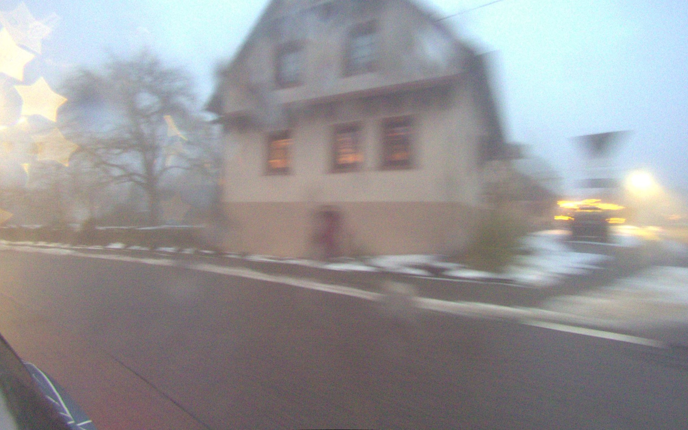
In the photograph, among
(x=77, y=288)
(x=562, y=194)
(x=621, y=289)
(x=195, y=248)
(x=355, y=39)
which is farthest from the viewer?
(x=195, y=248)

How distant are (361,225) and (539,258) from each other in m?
4.53

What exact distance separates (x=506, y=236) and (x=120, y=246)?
15.9 m

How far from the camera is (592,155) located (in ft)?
26.0

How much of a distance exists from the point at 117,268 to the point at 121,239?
7.16 metres

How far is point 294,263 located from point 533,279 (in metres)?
6.03

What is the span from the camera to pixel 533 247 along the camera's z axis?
739cm

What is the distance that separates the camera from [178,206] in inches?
1072

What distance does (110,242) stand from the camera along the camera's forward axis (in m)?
16.8

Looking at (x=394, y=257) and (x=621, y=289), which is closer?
(x=621, y=289)

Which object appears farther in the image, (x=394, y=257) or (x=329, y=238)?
(x=329, y=238)

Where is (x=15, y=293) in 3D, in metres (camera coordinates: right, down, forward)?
(-6.43, 1.53, 7.11)

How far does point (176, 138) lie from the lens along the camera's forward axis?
22.0 metres

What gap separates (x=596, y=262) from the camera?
822 cm

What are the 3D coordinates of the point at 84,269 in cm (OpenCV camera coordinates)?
(-726, 154, 1022)

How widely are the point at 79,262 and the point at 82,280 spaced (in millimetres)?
4343

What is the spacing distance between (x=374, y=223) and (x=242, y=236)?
16.2ft

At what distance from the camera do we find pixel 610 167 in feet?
25.5

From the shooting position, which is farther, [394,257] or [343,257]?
[343,257]

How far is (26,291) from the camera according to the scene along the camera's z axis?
288 inches

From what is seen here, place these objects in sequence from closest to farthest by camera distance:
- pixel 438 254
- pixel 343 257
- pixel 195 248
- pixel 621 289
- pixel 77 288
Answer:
1. pixel 621 289
2. pixel 77 288
3. pixel 438 254
4. pixel 343 257
5. pixel 195 248

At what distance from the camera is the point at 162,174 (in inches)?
847

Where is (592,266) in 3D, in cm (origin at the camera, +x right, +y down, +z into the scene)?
(558, 113, 785)
